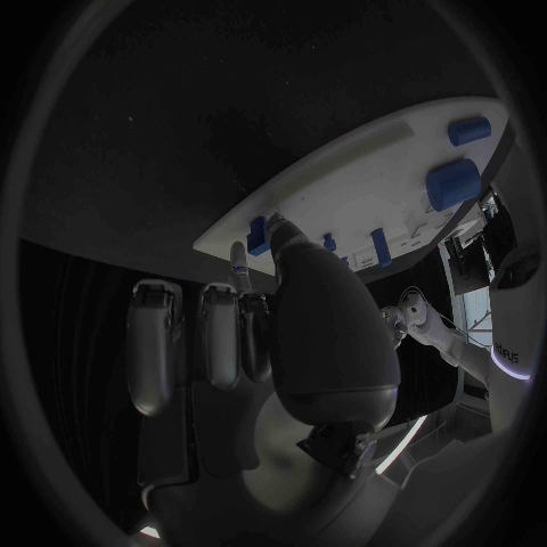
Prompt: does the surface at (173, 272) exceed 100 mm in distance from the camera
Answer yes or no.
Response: yes

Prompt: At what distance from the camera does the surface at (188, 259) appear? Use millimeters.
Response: Maybe 204 mm.

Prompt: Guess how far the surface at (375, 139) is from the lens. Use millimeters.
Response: I'd estimate 71 mm.

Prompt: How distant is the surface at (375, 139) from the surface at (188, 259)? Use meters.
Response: Just about 0.235 m.

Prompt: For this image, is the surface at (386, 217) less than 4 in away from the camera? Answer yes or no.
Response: no

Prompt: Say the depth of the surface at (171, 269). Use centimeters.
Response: Roughly 22.3 cm.

